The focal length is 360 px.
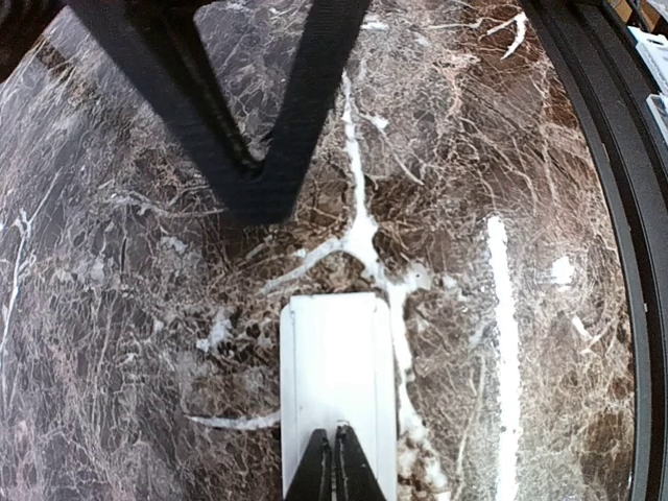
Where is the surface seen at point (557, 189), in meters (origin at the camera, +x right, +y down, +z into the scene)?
(0.100, -0.027, 0.130)

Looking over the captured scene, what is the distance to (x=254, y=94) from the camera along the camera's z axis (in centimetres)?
17.6

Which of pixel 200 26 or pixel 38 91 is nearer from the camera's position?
pixel 200 26

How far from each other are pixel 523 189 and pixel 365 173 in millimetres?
68

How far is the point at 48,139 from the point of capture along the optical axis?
0.693 ft

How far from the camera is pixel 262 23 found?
0.199 metres

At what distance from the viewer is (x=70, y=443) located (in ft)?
0.428

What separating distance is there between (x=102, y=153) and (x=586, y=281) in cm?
26.2

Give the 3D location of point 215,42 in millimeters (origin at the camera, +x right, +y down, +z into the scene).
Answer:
(-73, -139, 202)

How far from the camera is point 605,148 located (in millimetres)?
131

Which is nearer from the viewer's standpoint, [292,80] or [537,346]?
[292,80]

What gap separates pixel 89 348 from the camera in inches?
5.72

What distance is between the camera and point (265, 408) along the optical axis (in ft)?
0.407

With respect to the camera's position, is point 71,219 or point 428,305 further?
point 71,219

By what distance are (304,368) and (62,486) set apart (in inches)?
6.26

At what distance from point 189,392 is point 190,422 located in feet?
0.040

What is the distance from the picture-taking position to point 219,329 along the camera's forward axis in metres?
0.137
